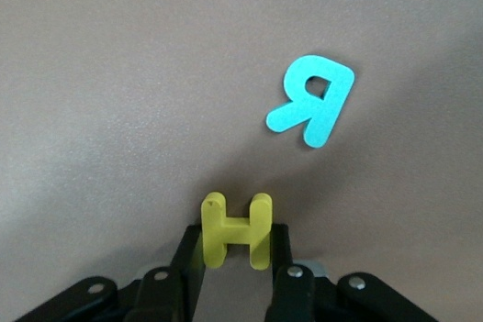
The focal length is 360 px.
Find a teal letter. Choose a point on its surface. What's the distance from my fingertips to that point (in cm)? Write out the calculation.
Where the fingertips would meet: at (236, 241), depth ≈ 16.4 cm
Teal letter: at (320, 111), depth ≈ 14.0 cm
Forward = object depth − fingertip depth = 14.0 − 16.4 = -2.4 cm
Right of the fingertips ≈ 3.4 cm
Down from the fingertips ≈ -6.0 cm
Straight-line distance = √(forward² + right² + down²) = √((-2.4)² + 3.4² + (-6.0)²) = 7.3 cm
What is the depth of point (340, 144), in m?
0.147
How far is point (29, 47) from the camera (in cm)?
15.2
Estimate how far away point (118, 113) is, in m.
0.153
